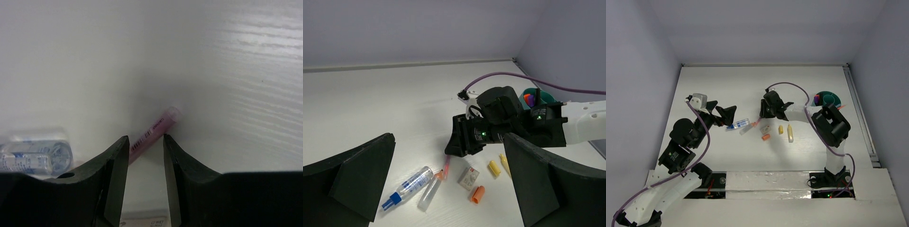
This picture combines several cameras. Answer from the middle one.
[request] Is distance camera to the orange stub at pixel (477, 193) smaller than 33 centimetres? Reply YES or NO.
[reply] NO
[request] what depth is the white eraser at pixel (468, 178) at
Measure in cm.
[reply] 47.0 centimetres
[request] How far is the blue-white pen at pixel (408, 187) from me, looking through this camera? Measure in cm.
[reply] 41.2 centimetres
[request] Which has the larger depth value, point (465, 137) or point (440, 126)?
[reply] point (440, 126)
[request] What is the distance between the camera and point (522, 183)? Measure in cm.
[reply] 11.1 centimetres
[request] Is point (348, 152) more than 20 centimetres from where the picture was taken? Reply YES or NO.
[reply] NO
